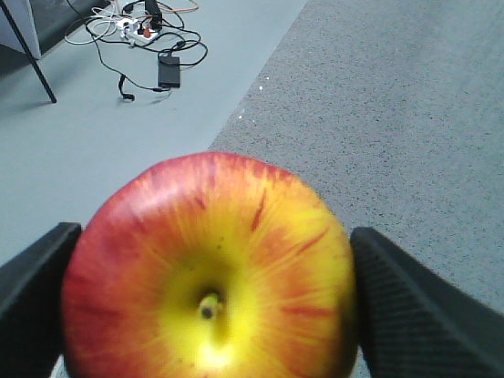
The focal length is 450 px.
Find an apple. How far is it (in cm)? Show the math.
Pixel: (210, 270)
Opposite edges: (68, 265), (353, 265)
Size in pixels = 353 - 68 = 285 px
Physical size ≈ 6.4 cm
Depth = focal length * physical size / size in pixels = 450 * 6.4 / 285 = 10.1 cm
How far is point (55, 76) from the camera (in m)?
2.042
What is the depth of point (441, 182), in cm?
67.4
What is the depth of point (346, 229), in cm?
59.7
